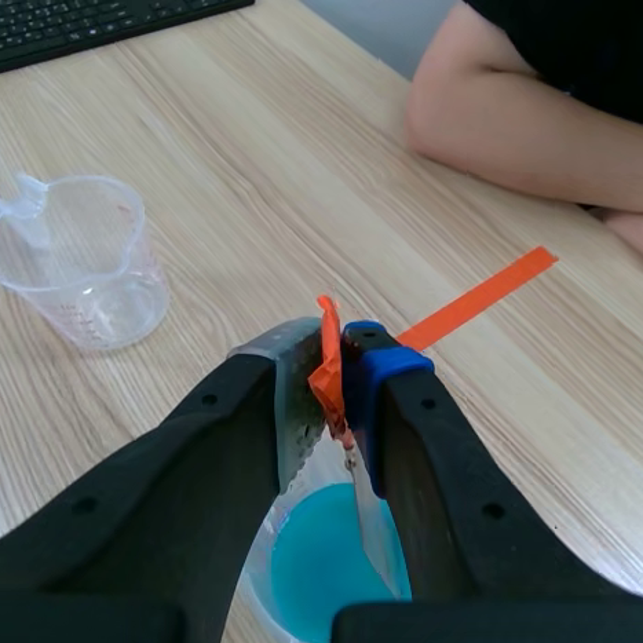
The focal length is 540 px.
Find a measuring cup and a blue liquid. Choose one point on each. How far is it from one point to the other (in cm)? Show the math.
Measuring cup: at (68, 244), depth ≈ 36.6 cm
Blue liquid: at (321, 570), depth ≈ 28.2 cm
Difference in the image plane ≈ 26.1 cm
Depth difference = 36.6 − 28.2 = 8.4 cm
Total distance = √(difference in the image plane² + depth difference²) = √(26.1² + 8.4²) = 27.4 cm
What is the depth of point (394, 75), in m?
0.580
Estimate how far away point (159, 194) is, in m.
0.461
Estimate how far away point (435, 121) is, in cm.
45.8
